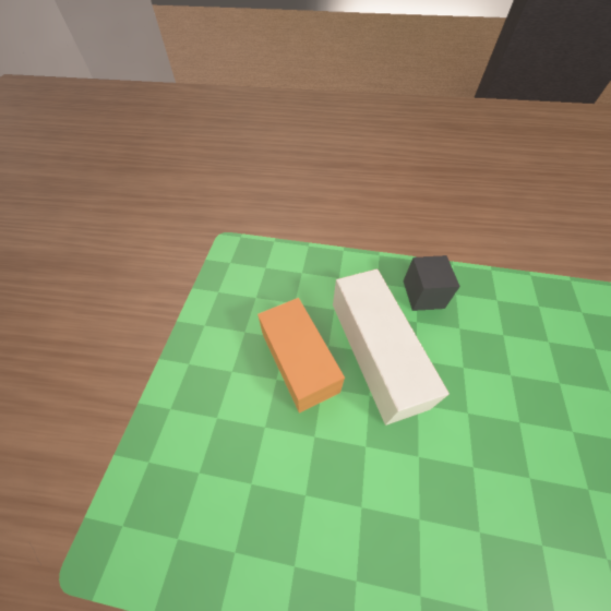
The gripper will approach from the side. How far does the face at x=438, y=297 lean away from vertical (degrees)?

approx. 0°

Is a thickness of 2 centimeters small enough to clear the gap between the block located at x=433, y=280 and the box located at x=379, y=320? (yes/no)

yes

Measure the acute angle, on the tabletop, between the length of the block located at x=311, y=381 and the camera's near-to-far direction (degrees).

approx. 26°

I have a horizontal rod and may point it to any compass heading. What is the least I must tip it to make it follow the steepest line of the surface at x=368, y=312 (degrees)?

approx. 0°

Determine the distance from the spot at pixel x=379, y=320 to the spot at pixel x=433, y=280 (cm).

approx. 7 centimeters

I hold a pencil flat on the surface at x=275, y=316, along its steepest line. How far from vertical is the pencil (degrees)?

approx. 90°

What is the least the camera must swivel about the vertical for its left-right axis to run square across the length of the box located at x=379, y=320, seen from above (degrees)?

approx. 18°

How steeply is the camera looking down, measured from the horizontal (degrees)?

approx. 57°

